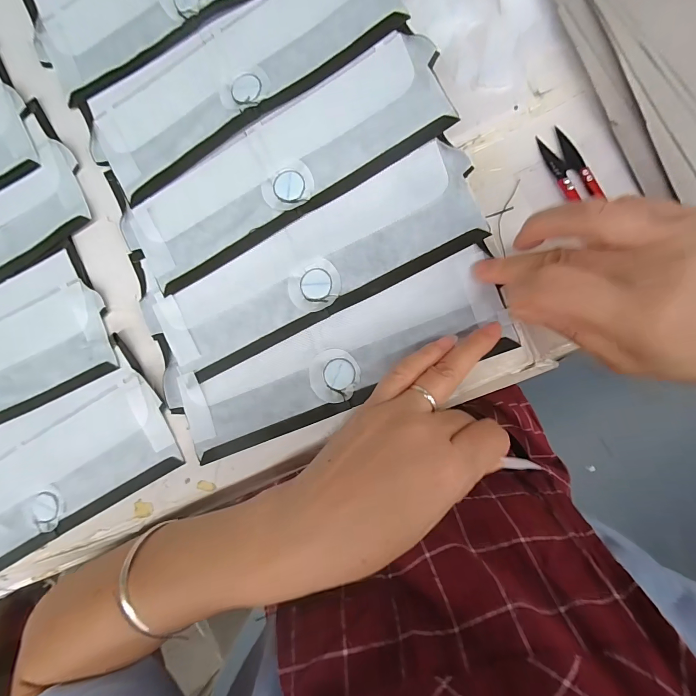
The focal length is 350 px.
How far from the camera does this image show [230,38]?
248 millimetres

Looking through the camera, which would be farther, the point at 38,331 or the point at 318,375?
the point at 38,331

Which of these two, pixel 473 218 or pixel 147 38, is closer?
pixel 473 218

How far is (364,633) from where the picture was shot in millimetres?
203

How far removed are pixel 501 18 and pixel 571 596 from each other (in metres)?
0.37

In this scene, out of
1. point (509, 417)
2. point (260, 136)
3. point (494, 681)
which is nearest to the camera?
point (494, 681)

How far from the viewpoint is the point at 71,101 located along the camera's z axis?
26.2cm

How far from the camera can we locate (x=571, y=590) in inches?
7.63

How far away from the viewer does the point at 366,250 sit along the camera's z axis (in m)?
0.23

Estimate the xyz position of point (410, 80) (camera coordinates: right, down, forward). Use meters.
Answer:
(0.041, -0.175, 0.228)

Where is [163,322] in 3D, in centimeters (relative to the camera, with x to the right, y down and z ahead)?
(-13.5, -1.9, 25.5)

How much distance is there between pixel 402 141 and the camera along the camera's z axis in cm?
22.9

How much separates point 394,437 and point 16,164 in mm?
348

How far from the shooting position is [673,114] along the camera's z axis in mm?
222

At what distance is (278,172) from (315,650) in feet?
0.99

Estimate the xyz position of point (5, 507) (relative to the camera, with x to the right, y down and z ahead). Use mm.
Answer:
(-263, 122, 267)

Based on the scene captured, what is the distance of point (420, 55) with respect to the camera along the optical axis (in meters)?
0.23

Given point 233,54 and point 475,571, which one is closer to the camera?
point 475,571

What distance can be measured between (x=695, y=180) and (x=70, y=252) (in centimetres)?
43.4

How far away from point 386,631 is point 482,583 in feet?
0.21

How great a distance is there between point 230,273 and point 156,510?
0.596ft

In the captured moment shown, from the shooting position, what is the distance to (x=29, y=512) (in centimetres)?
26.4

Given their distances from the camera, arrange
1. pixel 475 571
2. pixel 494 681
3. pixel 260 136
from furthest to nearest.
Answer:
pixel 260 136 → pixel 475 571 → pixel 494 681
